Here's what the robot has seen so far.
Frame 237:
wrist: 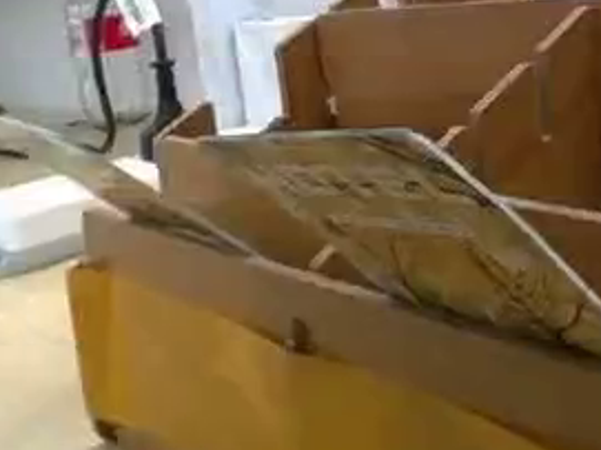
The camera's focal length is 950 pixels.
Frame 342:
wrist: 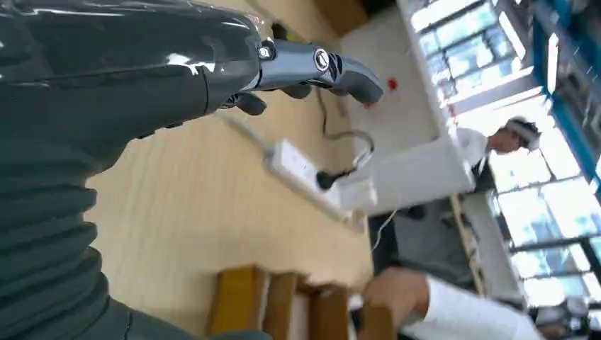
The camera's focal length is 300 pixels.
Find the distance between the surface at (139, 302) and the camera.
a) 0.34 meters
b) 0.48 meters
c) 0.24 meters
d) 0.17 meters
c)
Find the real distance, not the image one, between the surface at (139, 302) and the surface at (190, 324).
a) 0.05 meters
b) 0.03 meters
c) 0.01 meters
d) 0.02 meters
a)
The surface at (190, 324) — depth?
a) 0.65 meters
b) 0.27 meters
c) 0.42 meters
b)
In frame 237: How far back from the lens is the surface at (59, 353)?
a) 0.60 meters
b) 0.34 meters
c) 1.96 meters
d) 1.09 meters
b)
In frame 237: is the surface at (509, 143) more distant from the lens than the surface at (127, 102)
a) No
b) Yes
a)
